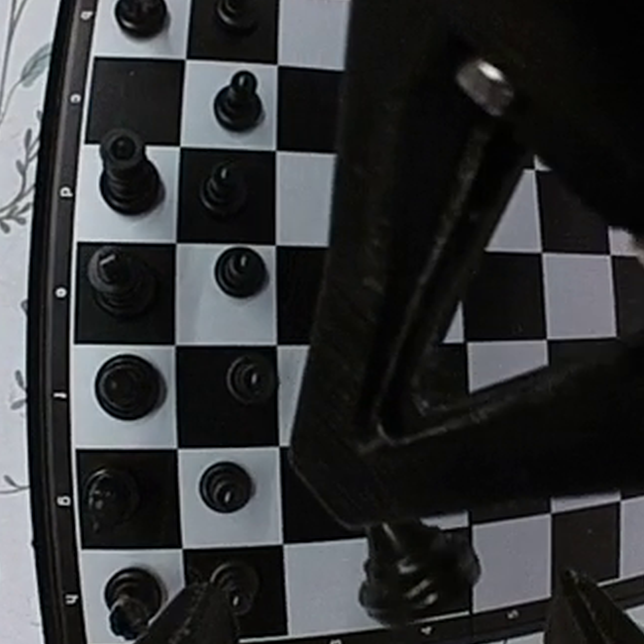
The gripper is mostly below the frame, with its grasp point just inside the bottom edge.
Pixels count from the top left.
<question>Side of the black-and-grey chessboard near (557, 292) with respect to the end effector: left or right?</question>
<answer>right</answer>
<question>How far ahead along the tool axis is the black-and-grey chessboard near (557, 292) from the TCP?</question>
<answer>about 0.15 meters</answer>
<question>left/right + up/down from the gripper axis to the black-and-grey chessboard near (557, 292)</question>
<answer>0.06 meters right, then 0.02 meters down</answer>
